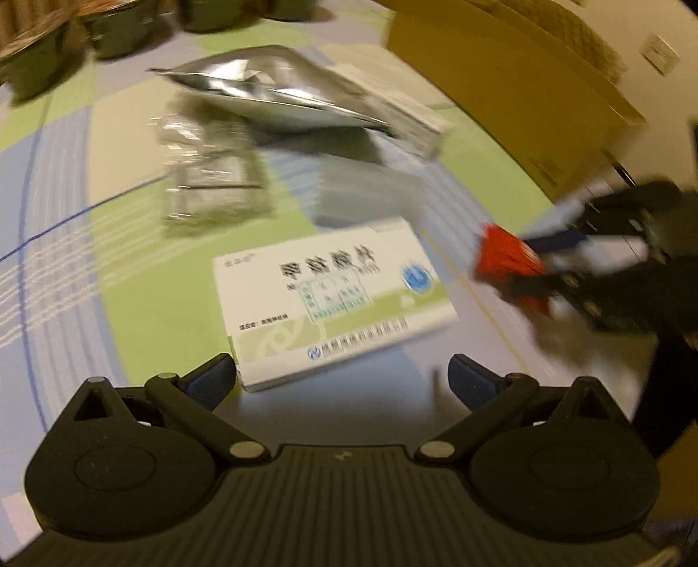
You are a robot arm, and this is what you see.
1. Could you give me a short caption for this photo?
A black gripper reaches toward a small printed carton on a colorful tabletop.
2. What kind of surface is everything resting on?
The things are on a table covered with a patterned cloth in blue, green and cream.
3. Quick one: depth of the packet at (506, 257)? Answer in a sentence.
I'd say 20.8 centimetres.
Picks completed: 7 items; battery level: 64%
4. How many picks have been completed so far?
So far, 7 items have been picked.
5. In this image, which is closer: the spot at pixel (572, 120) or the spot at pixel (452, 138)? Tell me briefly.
the spot at pixel (572, 120)
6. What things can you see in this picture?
A white and green box, a silver pouch, clear plastic packaging, a small red item, green containers, a cardboard box and black grippers
